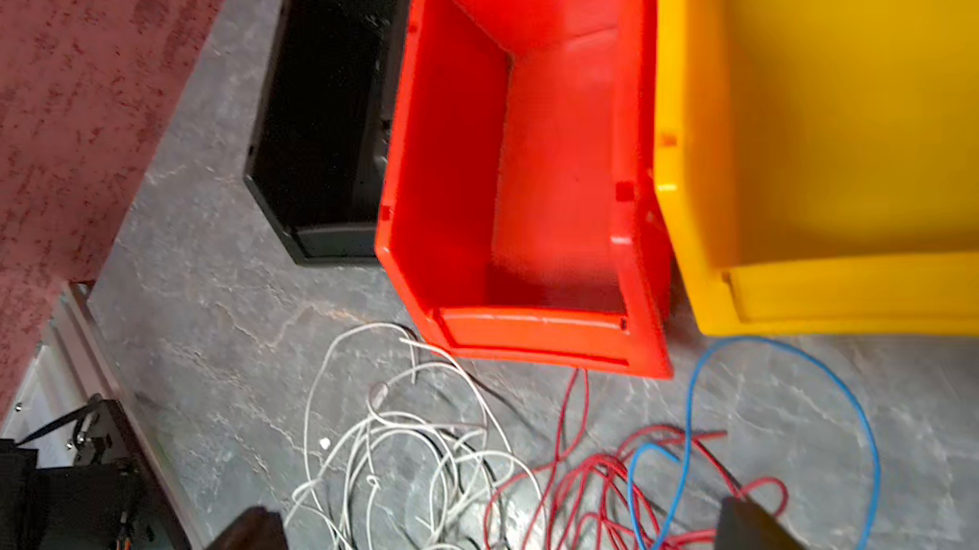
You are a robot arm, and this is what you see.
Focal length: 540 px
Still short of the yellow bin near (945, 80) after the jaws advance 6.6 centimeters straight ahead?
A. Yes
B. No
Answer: A
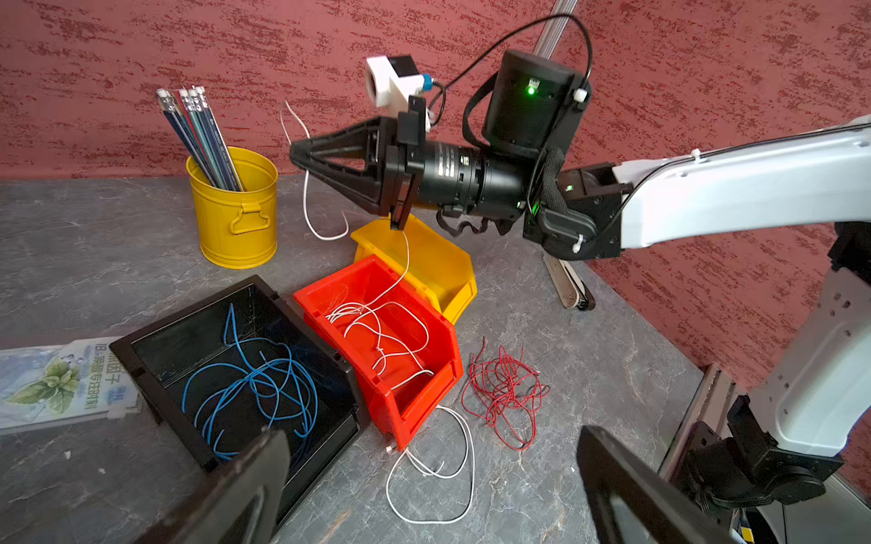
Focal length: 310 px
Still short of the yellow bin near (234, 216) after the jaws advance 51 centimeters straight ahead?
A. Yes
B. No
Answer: B
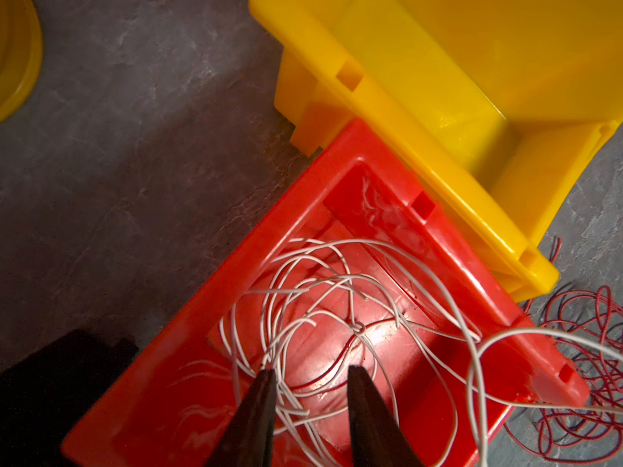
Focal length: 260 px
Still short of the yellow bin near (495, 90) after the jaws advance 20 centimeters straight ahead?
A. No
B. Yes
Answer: A
